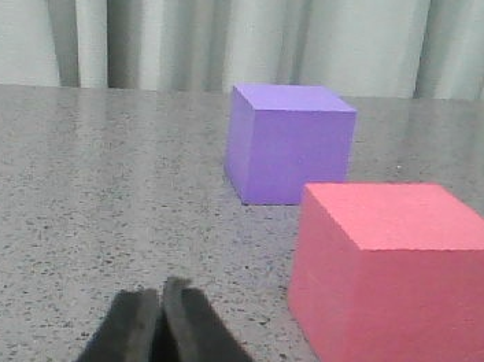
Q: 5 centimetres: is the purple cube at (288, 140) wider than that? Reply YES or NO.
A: YES
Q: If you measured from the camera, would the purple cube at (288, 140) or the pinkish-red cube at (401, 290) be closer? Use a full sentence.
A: Depth-wise, of the purple cube at (288, 140) and the pinkish-red cube at (401, 290), the nearer is the pinkish-red cube.
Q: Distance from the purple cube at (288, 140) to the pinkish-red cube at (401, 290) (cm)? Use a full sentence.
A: The Euclidean distance from the pinkish-red cube at (401, 290) to the purple cube at (288, 140) measures 16.6 centimetres.
